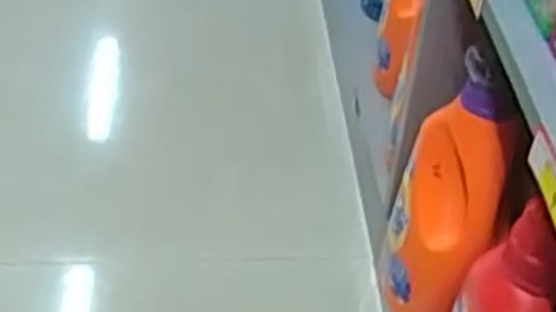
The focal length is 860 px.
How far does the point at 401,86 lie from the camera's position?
3.500 feet

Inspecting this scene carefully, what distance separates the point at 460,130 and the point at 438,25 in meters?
0.182

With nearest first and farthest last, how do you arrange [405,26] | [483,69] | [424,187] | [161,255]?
[483,69] → [424,187] → [405,26] → [161,255]

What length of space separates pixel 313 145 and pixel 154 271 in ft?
1.962

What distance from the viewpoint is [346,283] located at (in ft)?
4.000

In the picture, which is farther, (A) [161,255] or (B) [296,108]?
(A) [161,255]

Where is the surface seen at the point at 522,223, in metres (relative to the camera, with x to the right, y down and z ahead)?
(0.193, 0.053, 0.681)

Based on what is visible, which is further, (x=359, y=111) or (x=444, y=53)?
(x=359, y=111)

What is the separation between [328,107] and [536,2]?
1.320 metres

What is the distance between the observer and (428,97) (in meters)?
1.005

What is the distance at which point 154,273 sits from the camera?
93.07 inches

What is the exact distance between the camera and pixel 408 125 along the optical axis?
1.045 m

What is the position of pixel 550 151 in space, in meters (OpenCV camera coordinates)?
(0.176, -0.003, 0.555)

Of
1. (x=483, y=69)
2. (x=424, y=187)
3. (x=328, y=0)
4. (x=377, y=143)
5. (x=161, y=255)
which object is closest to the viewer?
(x=483, y=69)

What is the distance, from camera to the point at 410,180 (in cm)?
90.9

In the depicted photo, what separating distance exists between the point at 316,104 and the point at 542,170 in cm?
144.6

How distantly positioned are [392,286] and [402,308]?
1.04 inches

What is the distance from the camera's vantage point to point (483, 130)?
79.5cm

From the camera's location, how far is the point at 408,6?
1168 millimetres

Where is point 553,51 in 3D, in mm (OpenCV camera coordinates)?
(202, -77, 630)

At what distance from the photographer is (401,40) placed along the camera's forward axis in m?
1.150

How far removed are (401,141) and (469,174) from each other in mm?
221

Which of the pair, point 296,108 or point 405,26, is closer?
point 405,26
